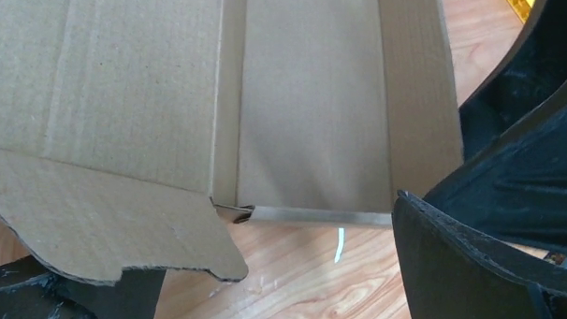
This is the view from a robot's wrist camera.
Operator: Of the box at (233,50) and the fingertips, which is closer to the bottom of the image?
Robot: The fingertips.
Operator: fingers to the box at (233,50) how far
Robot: Approx. 11 cm.
